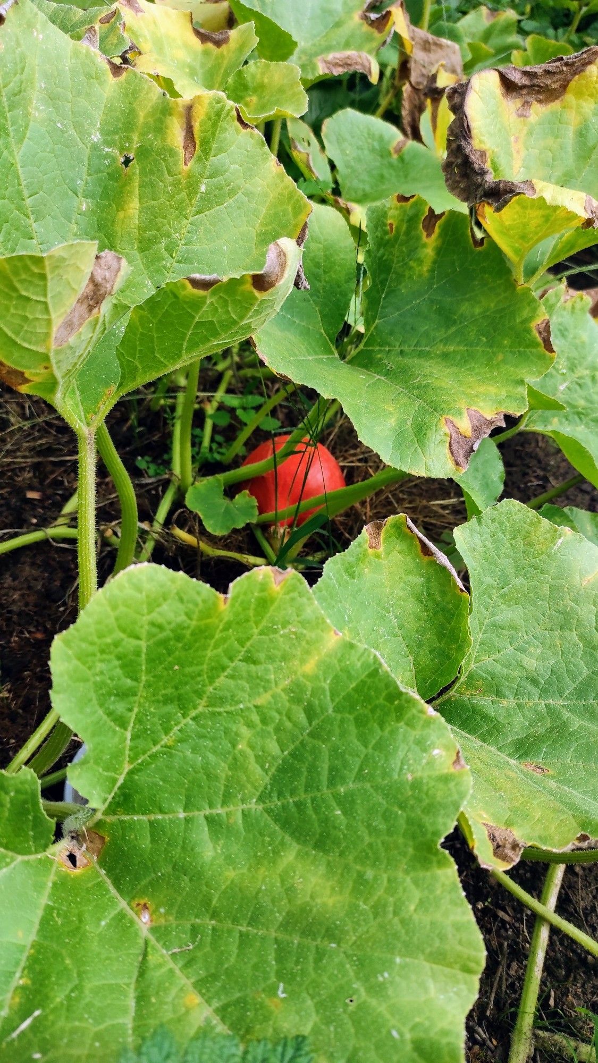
From the image, the width of the thick green stem seen at x=85, y=519 is estimated at 1.4 cm.
The thick green stem seen at x=85, y=519 lies at roughly 89.0 cm from the camera.
The depth of the hairy vine stem seen at x=123, y=497 is 107.4 cm.
Looking at the ripening pumpkin fruit seen at x=293, y=477 and the leaf with brown spot seen at x=419, y=340, the one further back is the ripening pumpkin fruit.
For the leaf with brown spot seen at x=419, y=340, the width is 26.3 cm.
